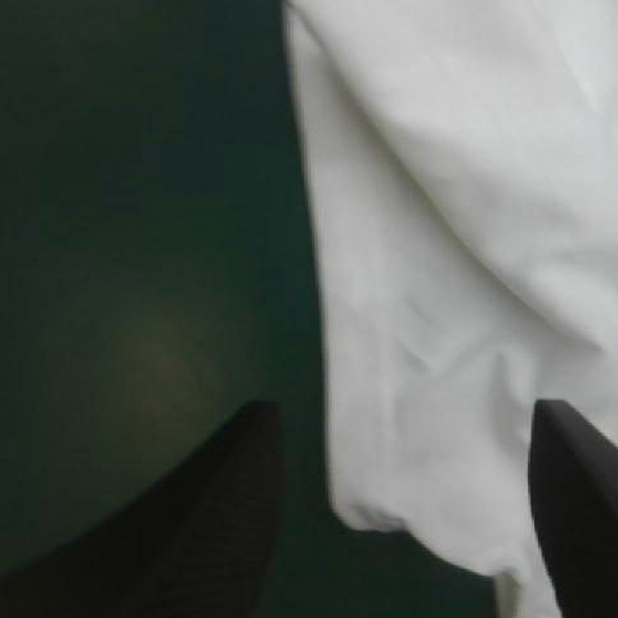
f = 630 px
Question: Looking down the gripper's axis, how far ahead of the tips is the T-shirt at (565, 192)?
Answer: 8.8 centimeters.

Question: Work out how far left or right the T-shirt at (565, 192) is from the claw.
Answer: Right 4.8 centimeters.

